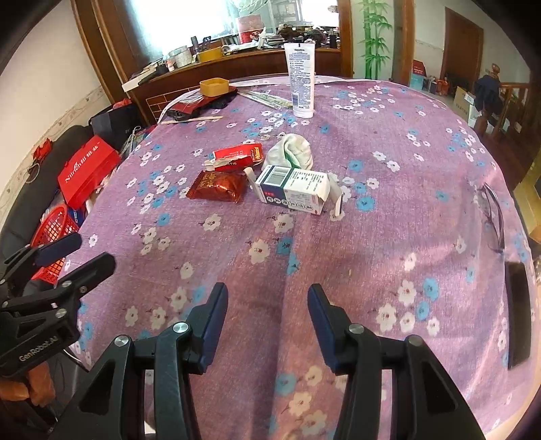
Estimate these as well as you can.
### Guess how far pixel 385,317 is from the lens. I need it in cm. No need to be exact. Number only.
17

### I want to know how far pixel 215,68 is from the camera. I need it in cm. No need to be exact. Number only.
67

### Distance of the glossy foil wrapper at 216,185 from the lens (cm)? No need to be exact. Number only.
25

